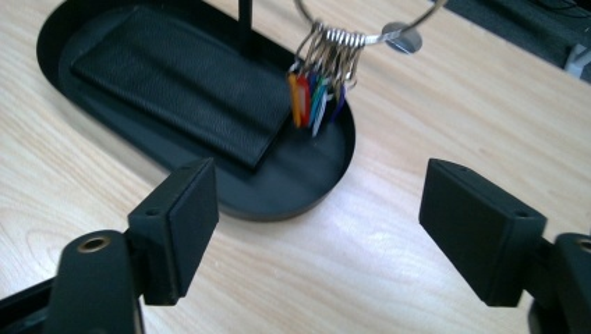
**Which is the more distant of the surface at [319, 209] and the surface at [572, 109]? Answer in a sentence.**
Of the surface at [319, 209] and the surface at [572, 109], the one farther from the camera is the surface at [572, 109].

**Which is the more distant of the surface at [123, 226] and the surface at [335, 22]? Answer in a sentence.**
Of the surface at [123, 226] and the surface at [335, 22], the one farther from the camera is the surface at [335, 22].

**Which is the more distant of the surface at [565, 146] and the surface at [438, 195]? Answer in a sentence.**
Of the surface at [565, 146] and the surface at [438, 195], the one farther from the camera is the surface at [565, 146].

